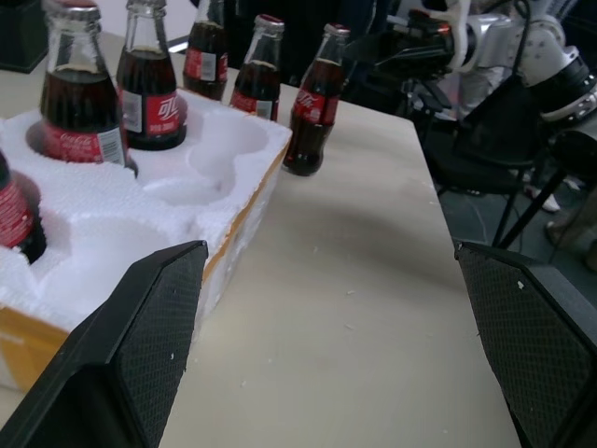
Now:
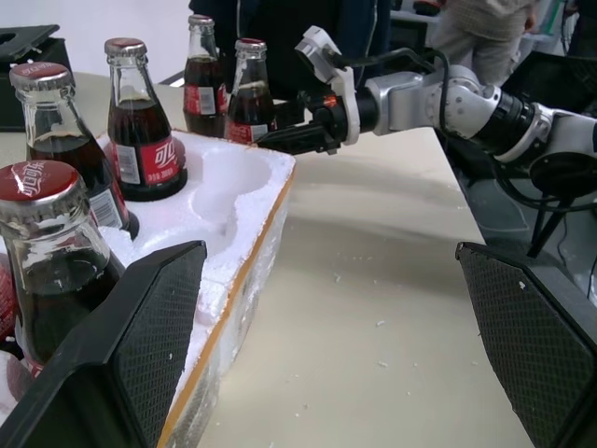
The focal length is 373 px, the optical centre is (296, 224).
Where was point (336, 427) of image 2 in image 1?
[303, 374]
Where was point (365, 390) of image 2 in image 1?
[332, 347]
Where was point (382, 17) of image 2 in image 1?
[380, 15]
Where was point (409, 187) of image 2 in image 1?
[388, 179]
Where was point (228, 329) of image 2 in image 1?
[218, 270]
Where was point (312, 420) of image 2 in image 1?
[282, 366]
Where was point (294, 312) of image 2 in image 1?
[273, 273]
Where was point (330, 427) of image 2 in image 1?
[298, 373]
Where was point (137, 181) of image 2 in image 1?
[139, 129]
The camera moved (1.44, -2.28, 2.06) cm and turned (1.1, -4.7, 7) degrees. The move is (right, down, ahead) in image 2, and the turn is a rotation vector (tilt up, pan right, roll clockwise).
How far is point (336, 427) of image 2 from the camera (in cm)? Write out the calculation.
Match in image 1: (303, 374)
Lens distortion: small
Without the rotation = (303, 374) rotated by (-1.1, 4.7, -7) degrees = (353, 380)
Parallax in y = 380 − 427 = -47 px
Pixels from centre = 380 − 224 = 156 px
Depth = (focal length × move down − pixels from centre × move ahead) ÷ parallax = (373 × (-2.28) − 156 × 2.06) ÷ (-47) = (-850.44 − 321.36) ÷ (-47) = -1171.8 ÷ (-47) = 24.9 cm
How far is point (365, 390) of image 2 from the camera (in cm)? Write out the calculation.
Match in image 1: (332, 347)
Lens distortion: small
Without the rotation = (332, 347) rotated by (-1.1, 4.7, -7) degrees = (379, 349)
Parallax in y = 349 − 390 = -41 px
Pixels from centre = 349 − 224 = 125 px
Depth = (focal length × move down − pixels from centre × move ahead) ÷ parallax = (373 × (-2.28) − 125 × 2.06) ÷ (-41) = (-850.44 − 257.5) ÷ (-41) = -1107.94 ÷ (-41) = 27.0 cm
